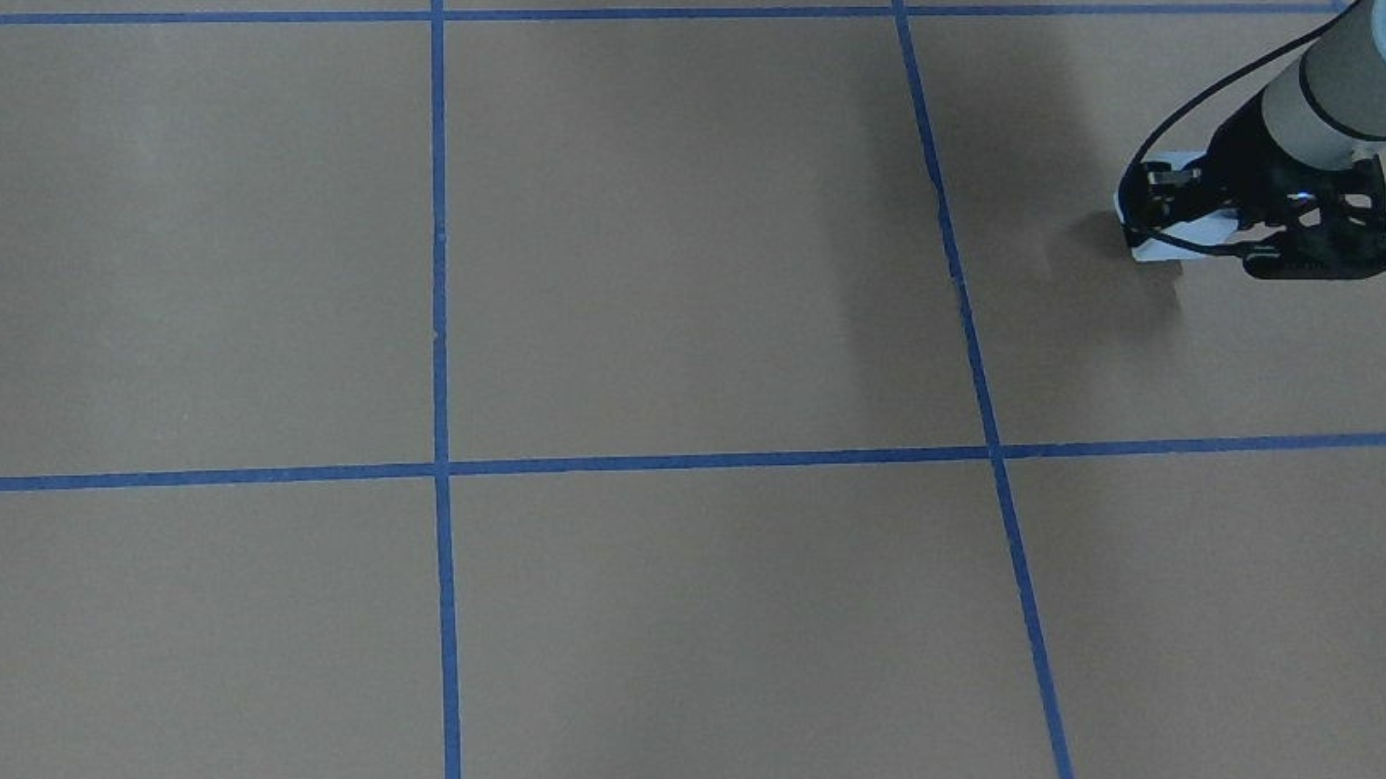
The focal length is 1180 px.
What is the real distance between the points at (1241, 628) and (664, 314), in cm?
45.4
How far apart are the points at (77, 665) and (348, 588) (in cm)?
18.0
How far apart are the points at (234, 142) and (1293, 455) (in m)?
0.841
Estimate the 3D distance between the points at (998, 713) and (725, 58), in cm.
55.0
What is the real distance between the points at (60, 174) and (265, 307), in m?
0.202
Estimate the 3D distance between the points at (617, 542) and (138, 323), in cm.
38.6
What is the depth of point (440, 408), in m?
0.852
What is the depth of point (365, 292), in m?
0.888
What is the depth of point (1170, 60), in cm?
101.5
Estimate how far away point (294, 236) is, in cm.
90.5
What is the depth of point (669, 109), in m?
0.970
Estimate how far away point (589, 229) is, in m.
0.924
